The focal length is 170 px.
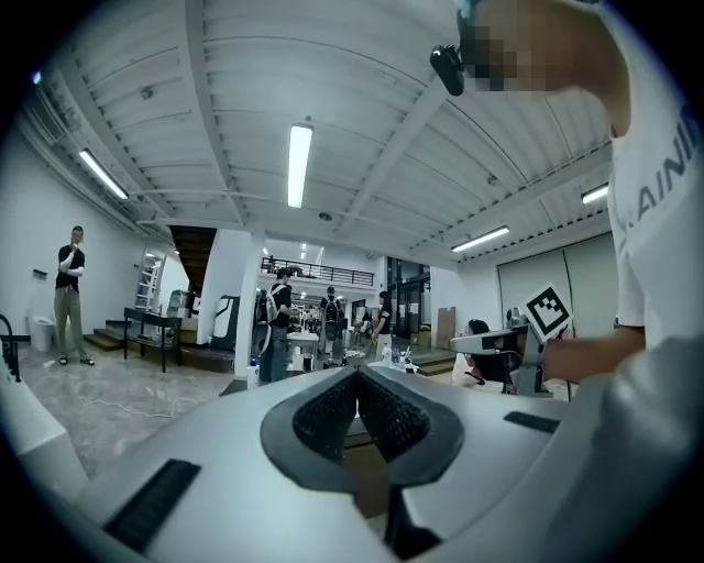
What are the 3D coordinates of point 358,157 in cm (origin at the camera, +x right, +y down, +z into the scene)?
(4.5, -142.7, 160.9)

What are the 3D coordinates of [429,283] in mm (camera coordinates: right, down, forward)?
(2626, -44, 5507)

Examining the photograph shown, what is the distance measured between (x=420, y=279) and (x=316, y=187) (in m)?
4.569

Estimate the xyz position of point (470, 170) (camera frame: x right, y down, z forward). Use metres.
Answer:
(1.390, -1.362, 1.525)

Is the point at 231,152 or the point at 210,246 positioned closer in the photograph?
the point at 231,152

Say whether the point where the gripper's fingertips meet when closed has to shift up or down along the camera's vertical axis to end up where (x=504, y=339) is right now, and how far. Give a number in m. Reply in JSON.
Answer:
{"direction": "down", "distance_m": 0.031}

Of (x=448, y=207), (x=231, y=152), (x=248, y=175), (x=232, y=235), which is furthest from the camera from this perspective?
(x=232, y=235)

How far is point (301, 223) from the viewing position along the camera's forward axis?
10.079 feet

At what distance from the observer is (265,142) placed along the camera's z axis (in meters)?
1.351

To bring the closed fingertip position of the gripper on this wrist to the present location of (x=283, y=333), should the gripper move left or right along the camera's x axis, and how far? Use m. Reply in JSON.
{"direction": "left", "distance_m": 0.995}

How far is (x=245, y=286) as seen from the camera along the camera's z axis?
2.523 meters

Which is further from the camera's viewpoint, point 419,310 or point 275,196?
point 419,310

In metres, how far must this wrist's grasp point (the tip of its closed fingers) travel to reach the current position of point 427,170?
2.289

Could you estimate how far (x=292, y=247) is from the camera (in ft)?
18.370

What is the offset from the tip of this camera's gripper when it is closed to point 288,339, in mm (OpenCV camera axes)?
(-1030, 807, 2335)

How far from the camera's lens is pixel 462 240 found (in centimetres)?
313.2

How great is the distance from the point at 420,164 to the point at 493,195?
1.233 meters

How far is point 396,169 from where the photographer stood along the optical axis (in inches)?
68.27

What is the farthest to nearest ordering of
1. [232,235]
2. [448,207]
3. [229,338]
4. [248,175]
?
[232,235] > [229,338] > [448,207] > [248,175]

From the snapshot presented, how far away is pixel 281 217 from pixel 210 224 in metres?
1.424

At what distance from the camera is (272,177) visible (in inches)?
74.67

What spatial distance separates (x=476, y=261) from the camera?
3.979 meters

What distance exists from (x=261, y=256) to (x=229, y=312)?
1250mm

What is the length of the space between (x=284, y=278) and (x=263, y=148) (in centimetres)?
174.8

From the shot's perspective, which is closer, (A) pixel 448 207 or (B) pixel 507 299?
(A) pixel 448 207

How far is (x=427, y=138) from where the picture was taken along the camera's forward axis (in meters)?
1.251

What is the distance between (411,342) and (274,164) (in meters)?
5.926
